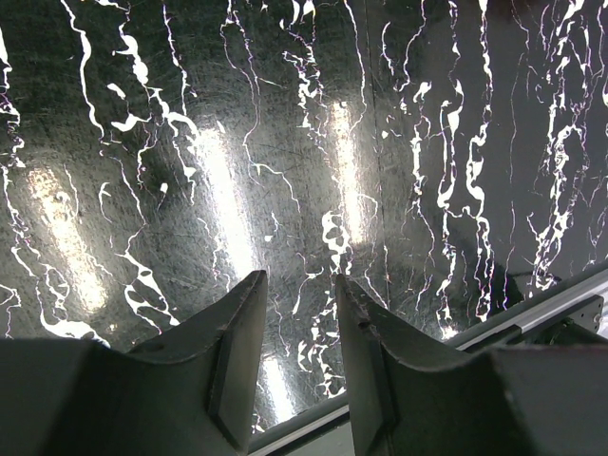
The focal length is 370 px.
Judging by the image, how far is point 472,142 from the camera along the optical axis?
370 millimetres

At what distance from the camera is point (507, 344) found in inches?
19.50

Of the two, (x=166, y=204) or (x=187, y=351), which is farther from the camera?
(x=166, y=204)

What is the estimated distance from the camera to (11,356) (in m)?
0.033

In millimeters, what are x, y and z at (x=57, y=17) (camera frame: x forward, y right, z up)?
(212, -143, 124)

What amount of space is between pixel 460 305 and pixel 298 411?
22.1 cm

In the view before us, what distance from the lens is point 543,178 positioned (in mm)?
432

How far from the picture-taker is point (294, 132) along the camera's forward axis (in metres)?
0.290

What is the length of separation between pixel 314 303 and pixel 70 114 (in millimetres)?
240

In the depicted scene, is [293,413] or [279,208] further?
[293,413]

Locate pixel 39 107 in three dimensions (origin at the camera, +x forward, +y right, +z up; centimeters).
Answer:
(22.0, -16.0, 7.4)

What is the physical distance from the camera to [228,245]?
0.294m

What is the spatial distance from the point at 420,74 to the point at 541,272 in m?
0.328

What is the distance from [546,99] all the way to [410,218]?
20.7 cm

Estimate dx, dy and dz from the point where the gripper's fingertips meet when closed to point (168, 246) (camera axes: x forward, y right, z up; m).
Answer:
(0.126, -0.100, 0.008)

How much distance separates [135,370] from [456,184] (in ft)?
1.253

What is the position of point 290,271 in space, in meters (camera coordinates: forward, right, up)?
(0.325, -0.013, -0.035)

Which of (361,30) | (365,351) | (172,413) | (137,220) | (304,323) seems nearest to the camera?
(172,413)

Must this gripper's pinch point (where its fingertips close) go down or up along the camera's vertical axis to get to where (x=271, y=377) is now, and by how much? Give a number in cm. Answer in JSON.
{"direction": "down", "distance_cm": 11.9}

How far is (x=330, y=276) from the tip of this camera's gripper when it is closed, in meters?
0.198

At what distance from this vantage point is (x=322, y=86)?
290 mm

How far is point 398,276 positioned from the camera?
14.96 inches

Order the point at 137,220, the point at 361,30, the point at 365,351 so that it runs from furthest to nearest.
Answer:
the point at 361,30
the point at 137,220
the point at 365,351

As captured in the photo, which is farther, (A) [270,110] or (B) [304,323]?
(B) [304,323]

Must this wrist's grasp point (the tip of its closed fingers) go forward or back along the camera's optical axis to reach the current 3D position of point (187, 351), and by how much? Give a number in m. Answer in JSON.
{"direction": "back", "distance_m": 0.081}

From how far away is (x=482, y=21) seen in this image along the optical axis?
1.096 feet

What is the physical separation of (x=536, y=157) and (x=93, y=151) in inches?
17.25
